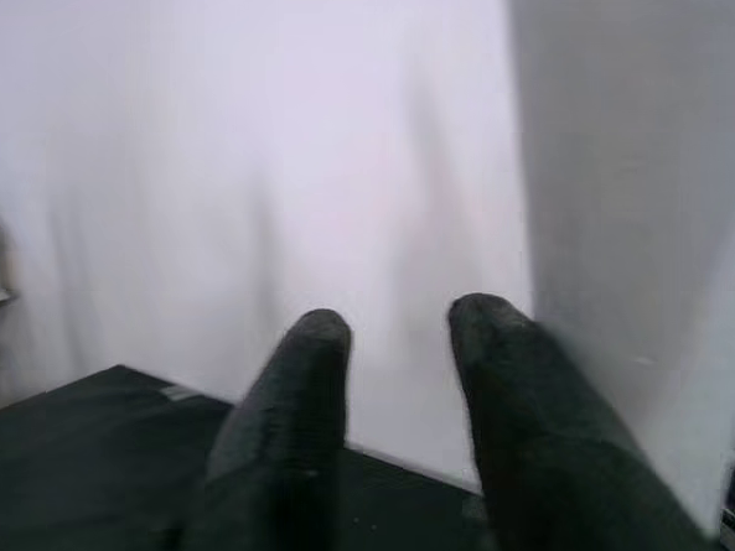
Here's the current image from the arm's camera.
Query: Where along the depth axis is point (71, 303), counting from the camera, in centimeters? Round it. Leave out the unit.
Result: 82
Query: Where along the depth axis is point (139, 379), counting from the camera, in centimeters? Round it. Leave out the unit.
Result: 82
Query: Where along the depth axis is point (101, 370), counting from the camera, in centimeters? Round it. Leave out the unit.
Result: 83
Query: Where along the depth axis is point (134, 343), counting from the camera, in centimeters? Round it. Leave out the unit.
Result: 79
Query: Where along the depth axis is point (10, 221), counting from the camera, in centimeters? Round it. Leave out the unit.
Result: 85
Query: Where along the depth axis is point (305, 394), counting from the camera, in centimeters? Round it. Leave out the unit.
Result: 7
